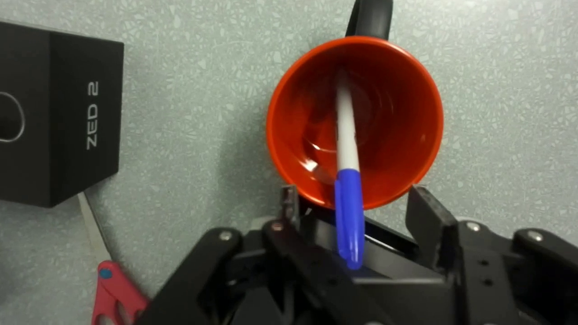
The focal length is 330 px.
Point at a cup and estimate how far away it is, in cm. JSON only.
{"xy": [398, 112], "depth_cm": 20.7}
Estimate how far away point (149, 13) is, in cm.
23.7
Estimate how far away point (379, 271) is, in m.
0.208
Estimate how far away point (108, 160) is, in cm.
25.1
